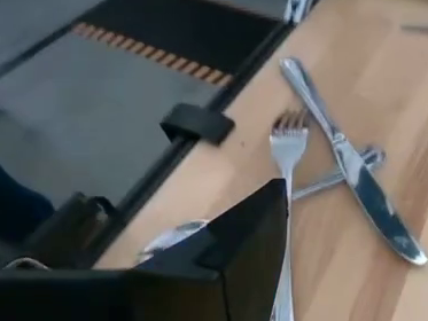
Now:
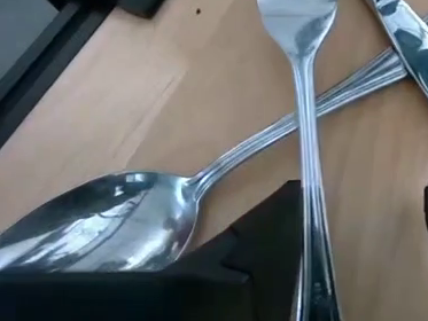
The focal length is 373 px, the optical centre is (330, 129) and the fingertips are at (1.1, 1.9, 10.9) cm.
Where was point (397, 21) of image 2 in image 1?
[340, 152]
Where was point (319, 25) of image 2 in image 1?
[298, 152]
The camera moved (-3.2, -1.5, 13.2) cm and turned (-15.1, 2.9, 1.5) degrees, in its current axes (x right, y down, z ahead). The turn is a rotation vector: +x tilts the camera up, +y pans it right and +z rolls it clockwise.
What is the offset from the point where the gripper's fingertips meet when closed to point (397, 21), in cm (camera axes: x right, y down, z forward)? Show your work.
Match in image 1: (340, 152)
Lens distortion: small
Corrected for the turn = (340, 152) rotated by (15.1, -2.9, -1.5) degrees = (320, 53)
Parallax in x = 320 - 397 = -77 px
Pixels from centre = 320 - 330 = -10 px
Depth = (focal length * move right - pixels from centre * move ahead) / parallax = (373 * (-3.2) - (-10) * 13.2) / (-77) = (-1193.6 - (-132)) / (-77) = -1061.6 / (-77) = 13.8 cm
Right of the camera = (x - centre x) * depth / focal length = (397 - 330) * 13.8 / 373 = 2.5 cm
Down from the camera = (y - centre y) * depth / focal length = (21 - 129) * 13.8 / 373 = -4.0 cm
From the fingertips = (right, down, depth) - fingertips = (2.5, -4.0, 13.8) - (1.1, 1.9, 10.9) = (1.4, -5.9, 2.9) cm
Between the fingers? no
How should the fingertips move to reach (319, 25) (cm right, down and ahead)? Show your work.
Match in image 1: (298, 152)
Lens distortion: small
Corrected for the turn = (298, 152) rotated by (15.1, -2.9, -1.5) degrees = (277, 54)
Parallax in x = 277 - 319 = -42 px
Pixels from centre = 277 - 330 = -53 px
Depth = (focal length * move right - pixels from centre * move ahead) / parallax = (373 * (-3.2) - (-53) * 13.2) / (-42) = (-1193.6 - (-699.6)) / (-42) = -494 / (-42) = 11.8 cm
Right of the camera = (x - centre x) * depth / focal length = (319 - 330) * 11.8 / 373 = -0.3 cm
Down from the camera = (y - centre y) * depth / focal length = (25 - 129) * 11.8 / 373 = -3.3 cm
From the fingertips = (right, down, depth) - fingertips = (-0.3, -3.3, 11.8) - (1.1, 1.9, 10.9) = (-1.4, -5.2, 0.9) cm
Between the fingers? no
